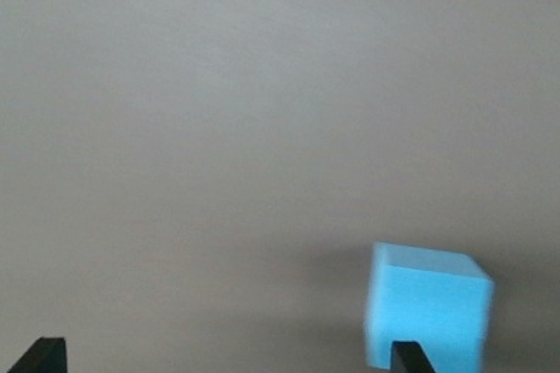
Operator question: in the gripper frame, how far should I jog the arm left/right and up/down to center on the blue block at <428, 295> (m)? 0.102 meters right, 0.037 meters down
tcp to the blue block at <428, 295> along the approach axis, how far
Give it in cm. 14.3 centimeters
